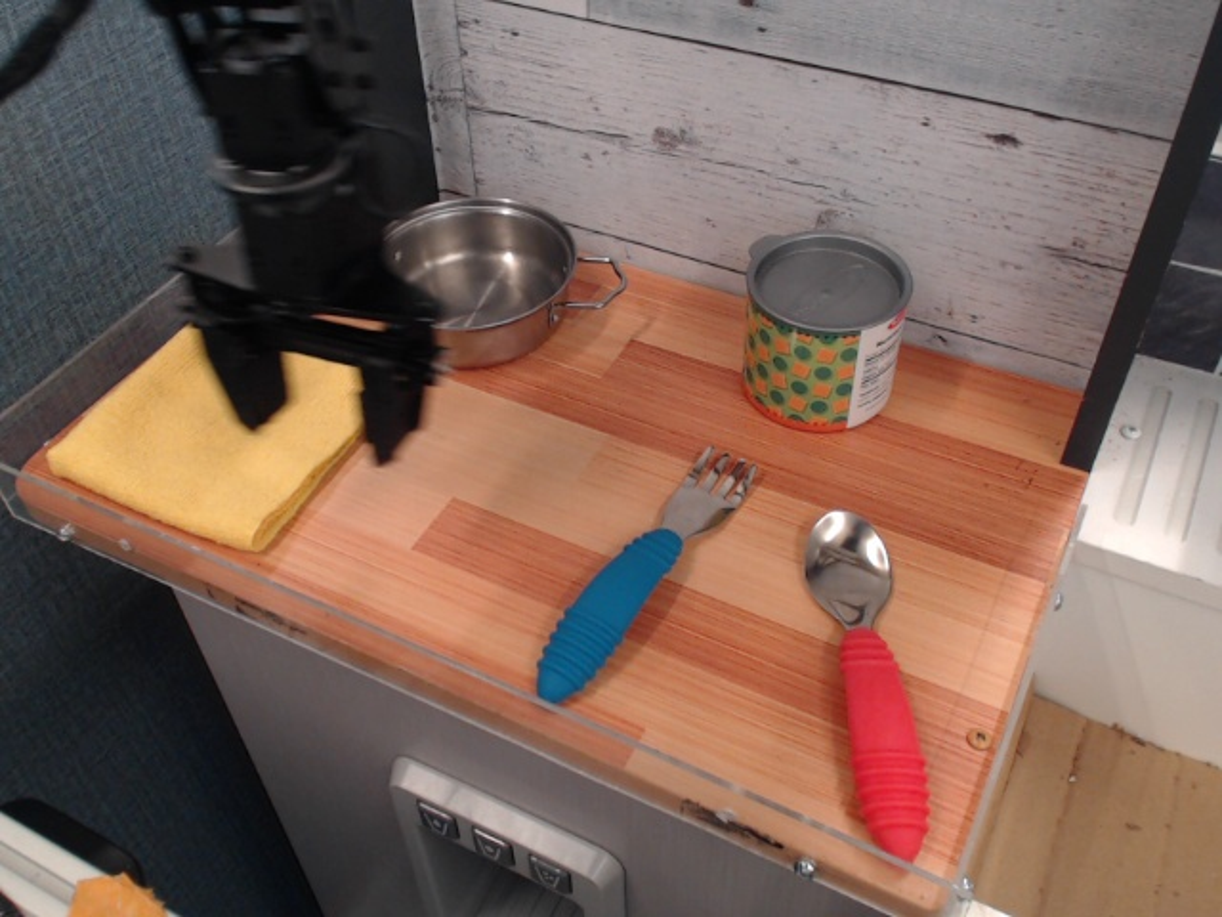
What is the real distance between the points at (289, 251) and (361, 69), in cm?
6.1
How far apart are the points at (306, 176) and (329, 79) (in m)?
0.03
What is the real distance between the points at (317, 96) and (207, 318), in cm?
9.7
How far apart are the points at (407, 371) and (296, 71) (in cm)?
10.5
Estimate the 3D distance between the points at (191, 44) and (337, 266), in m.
0.08
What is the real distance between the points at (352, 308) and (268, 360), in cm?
6.7
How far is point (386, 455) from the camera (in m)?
0.42
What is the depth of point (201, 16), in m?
0.34
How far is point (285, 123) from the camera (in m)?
0.34
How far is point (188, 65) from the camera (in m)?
0.34
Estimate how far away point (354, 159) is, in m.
0.38
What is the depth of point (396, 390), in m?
0.39
